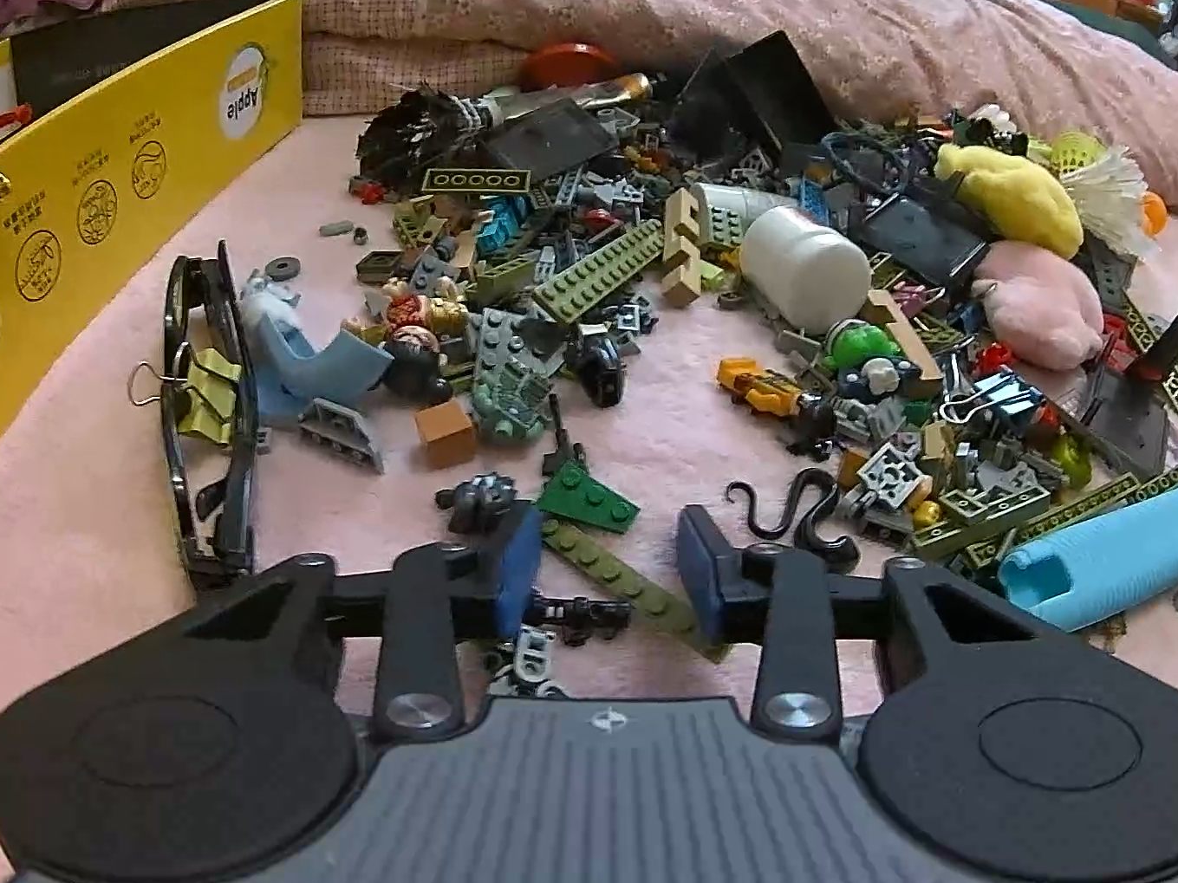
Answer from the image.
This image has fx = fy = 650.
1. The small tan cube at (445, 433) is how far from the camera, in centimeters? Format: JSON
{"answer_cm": 17.0}
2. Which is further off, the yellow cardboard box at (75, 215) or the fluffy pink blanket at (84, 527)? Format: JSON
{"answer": "yellow cardboard box"}
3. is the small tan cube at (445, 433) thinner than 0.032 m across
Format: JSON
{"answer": true}
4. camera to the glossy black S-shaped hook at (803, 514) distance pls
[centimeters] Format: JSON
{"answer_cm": 17.7}
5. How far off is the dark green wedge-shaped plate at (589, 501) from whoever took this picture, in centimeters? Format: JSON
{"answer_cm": 16.6}
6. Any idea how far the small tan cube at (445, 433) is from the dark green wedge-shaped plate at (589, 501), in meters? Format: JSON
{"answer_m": 0.042}
